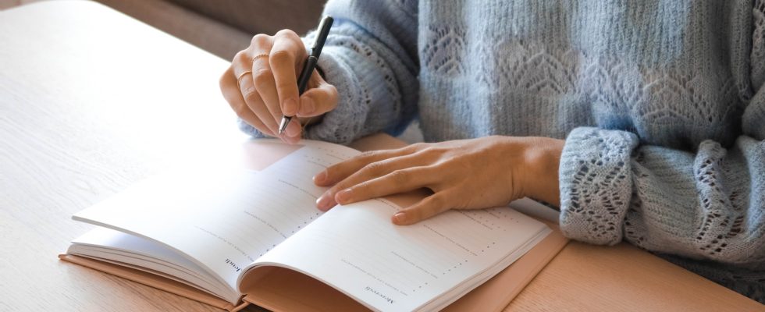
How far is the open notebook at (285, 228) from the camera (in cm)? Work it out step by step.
Edges: (72, 216), (546, 238)
True size ≈ 32.0 cm
Size in the image = √((546 - 72)² + (238 - 216)²) = 475 px
Focal length ≈ 1440 px
Distance = focal length · true size / size in the image = 1440 · 32.0 / 475 = 97.0 cm
